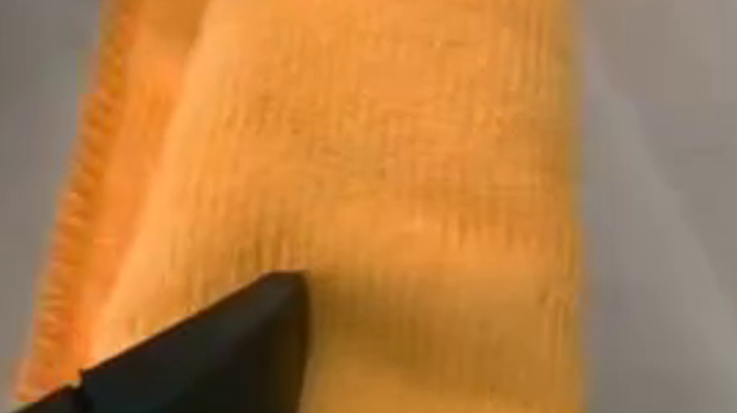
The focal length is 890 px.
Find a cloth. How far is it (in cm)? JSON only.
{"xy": [328, 119], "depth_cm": 11.4}
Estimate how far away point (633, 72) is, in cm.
15.7
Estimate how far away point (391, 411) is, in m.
0.11
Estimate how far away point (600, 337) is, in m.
0.14
